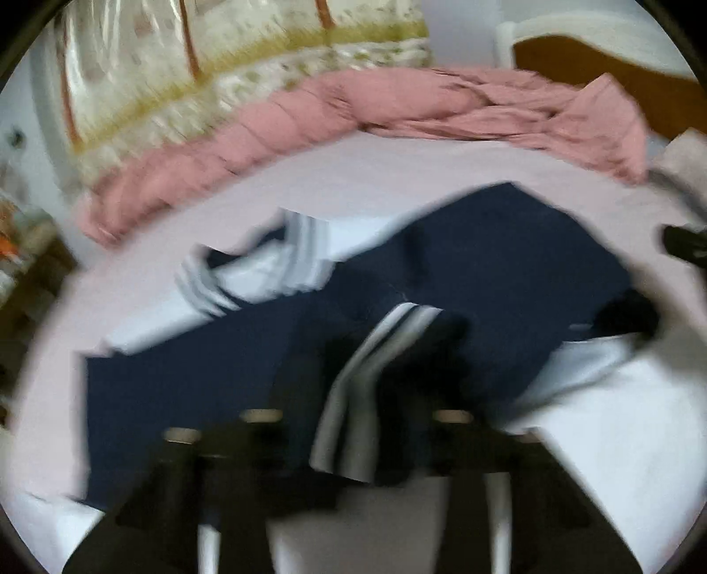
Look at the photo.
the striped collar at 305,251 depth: 27.7cm
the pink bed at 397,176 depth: 39.0cm
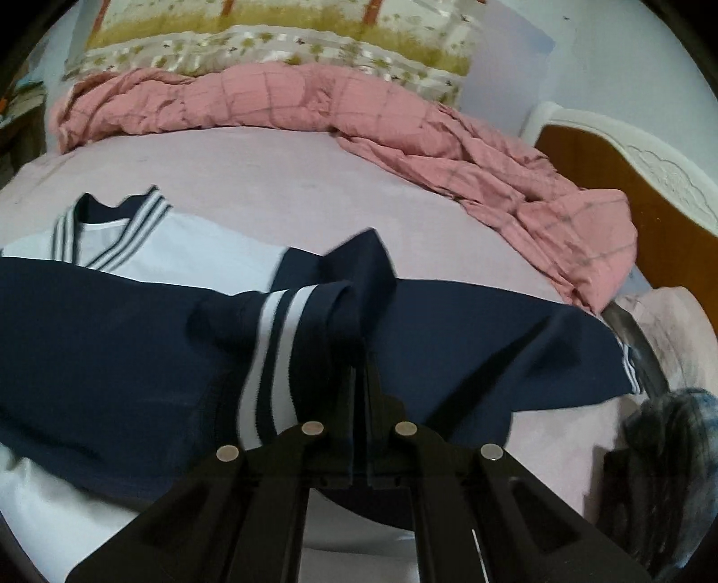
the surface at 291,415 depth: 11.4cm
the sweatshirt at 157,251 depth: 20.6cm
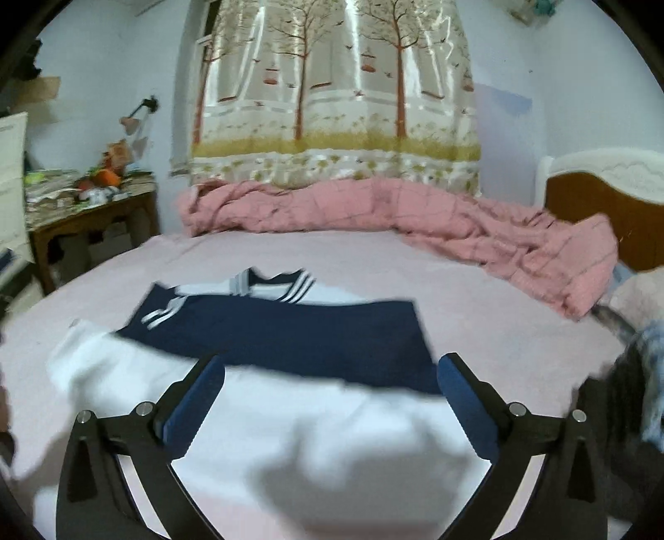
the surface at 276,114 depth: 108.1cm
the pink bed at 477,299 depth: 47.1cm
